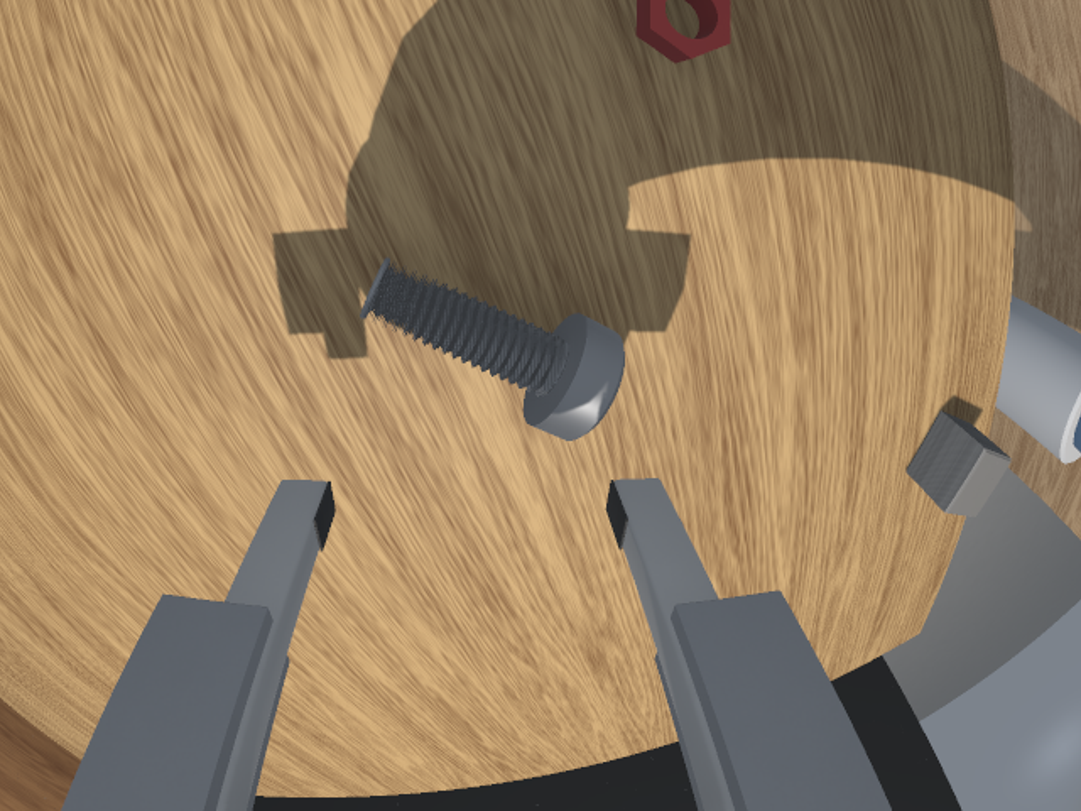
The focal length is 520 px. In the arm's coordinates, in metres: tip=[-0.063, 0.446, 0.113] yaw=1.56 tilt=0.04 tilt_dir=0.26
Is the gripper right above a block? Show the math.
Block: pixel (958, 465)
Where the gripper would land: (468, 383)
Error right in the image ≈ 0.237 m
Error up in the image ≈ -0.029 m
Image right, in the arm's axes = (cos(yaw), sin(yaw)) = (cos(1.56), sin(1.56)) = (0.011, 1.000)
Image up, in the arm's axes = (-sin(yaw), cos(yaw)) = (-1.000, 0.011)
Move = error right × image right + error up × image up = 0.237 × (0.011, 1.000) + (-0.029) × (-1.000, 0.011) = (0.032, 0.237) m
Goal = tip + move = (-0.063, 0.446) + (0.032, 0.237) = (-0.031, 0.683) m
Length of the move = √(0.032² + 0.237²) = 0.239 m
Lined up (within 0.02 m)? 0.239 ≥ 0.02, so no
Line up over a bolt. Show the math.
Bolt: pixel (510, 348)
Where the gripper would land: (468, 383)
Error right in the image ≈ 0.012 m
Error up in the image ≈ 0.024 m
Image right, in the arm's axes = (cos(yaw), sin(yaw)) = (cos(1.56), sin(1.56)) = (0.011, 1.000)
Image up, in the arm's axes = (-sin(yaw), cos(yaw)) = (-1.000, 0.011)
Move = error right × image right + error up × image up = 0.012 × (0.011, 1.000) + 0.024 × (-1.000, 0.011) = (-0.024, 0.012) m
Goal = tip + move = (-0.063, 0.446) + (-0.024, 0.012) = (-0.087, 0.458) m
Length of the move = √((-0.024)² + 0.012²) = 0.027 m
Lined up already (within 0.02 m)? 0.027 ≥ 0.02, so no
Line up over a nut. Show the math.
Nut: pixel (678, 46)
Where the gripper would land: (468, 383)
Error right in the image ≈ 0.059 m
Error up in the image ≈ 0.115 m
Image right, in the arm's axes = (cos(yaw), sin(yaw)) = (cos(1.56), sin(1.56)) = (0.011, 1.000)
Image up, in the arm's axes = (-sin(yaw), cos(yaw)) = (-1.000, 0.011)
Move = error right × image right + error up × image up = 0.059 × (0.011, 1.000) + 0.115 × (-1.000, 0.011) = (-0.114, 0.060) m
Goal = tip + move = (-0.063, 0.446) + (-0.114, 0.060) = (-0.177, 0.506) m
Length of the move = √((-0.114)² + 0.060²) = 0.129 m
Lined up already (within 0.02 m)? 0.129 ≥ 0.02, so no
